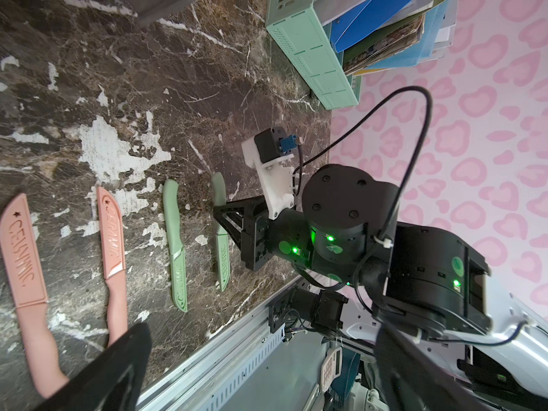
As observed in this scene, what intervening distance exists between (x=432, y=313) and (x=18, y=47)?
375 millimetres

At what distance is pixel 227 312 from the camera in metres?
0.392

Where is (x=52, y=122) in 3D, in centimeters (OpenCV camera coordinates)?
(-18.6, -6.5, 18.3)

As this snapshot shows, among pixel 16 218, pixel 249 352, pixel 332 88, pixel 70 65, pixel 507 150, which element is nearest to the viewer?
pixel 16 218

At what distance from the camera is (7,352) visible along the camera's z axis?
172mm

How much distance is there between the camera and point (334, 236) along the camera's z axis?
173 mm

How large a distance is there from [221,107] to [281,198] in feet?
0.569

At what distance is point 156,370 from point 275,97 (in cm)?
45.6

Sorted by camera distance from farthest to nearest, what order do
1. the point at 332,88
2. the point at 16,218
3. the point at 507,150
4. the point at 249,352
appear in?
the point at 507,150
the point at 332,88
the point at 249,352
the point at 16,218

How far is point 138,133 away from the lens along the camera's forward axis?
0.792ft

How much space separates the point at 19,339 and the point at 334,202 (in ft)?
0.906

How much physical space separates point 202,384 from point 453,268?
372mm

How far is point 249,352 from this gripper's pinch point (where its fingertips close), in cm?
42.5

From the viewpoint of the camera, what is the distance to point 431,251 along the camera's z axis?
209mm

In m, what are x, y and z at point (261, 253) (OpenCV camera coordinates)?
(-0.015, 0.052, 0.263)

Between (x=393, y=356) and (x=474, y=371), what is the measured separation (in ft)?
1.229

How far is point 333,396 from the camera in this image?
948 millimetres

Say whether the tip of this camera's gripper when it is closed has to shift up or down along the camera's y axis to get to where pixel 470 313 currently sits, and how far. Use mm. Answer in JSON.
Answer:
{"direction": "down", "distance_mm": 32}

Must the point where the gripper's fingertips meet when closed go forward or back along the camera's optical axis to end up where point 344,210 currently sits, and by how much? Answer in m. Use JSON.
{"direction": "forward", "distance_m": 0.080}

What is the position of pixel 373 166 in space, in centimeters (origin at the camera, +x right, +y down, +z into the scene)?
(33.1, -12.2, 79.0)

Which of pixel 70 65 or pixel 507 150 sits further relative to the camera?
pixel 507 150

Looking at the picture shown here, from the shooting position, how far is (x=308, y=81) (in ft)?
1.804

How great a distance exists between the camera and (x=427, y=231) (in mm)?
221

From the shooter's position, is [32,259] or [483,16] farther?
[483,16]

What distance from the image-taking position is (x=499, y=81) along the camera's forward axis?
609 millimetres

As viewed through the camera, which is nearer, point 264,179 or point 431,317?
point 431,317

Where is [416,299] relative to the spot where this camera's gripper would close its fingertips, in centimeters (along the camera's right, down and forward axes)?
(12.1, 2.2, 9.9)
